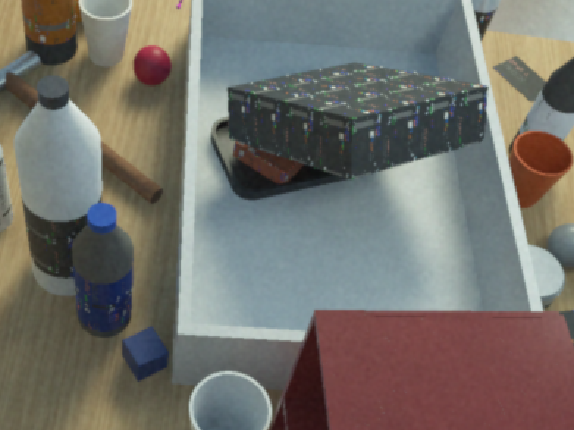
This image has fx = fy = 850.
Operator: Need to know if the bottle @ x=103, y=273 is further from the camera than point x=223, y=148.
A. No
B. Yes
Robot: A
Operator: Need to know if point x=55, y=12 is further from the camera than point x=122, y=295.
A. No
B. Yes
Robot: B
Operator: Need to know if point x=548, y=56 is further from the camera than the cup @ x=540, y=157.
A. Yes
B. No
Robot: A
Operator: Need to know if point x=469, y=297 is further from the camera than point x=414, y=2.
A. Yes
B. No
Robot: B
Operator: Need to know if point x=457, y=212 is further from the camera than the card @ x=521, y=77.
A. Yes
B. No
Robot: B
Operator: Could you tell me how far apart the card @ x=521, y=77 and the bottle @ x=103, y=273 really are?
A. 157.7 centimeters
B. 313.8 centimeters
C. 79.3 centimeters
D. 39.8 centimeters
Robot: C
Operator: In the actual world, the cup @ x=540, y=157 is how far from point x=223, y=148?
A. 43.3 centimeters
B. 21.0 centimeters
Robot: A
